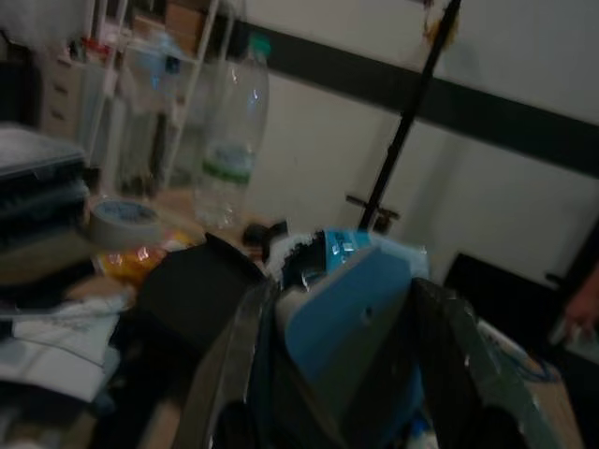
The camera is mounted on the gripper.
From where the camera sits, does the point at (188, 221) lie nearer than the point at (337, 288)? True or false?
False
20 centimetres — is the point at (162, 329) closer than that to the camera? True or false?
False
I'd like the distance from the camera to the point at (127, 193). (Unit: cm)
About 51.3 centimetres
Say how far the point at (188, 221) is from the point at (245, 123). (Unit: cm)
About 16.9 centimetres
